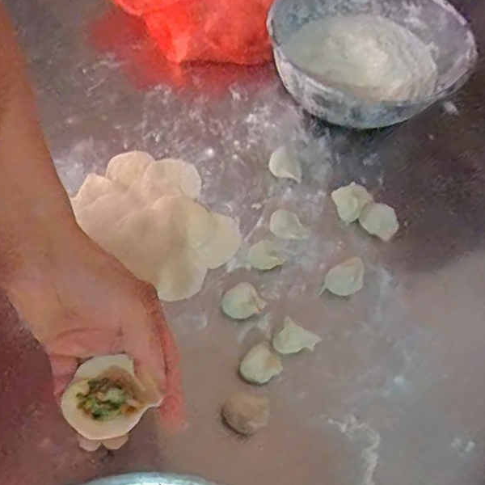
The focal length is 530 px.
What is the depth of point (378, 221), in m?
0.553
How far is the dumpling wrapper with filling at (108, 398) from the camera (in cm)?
34.4
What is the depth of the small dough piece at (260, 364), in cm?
48.9
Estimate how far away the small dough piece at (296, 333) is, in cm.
49.8
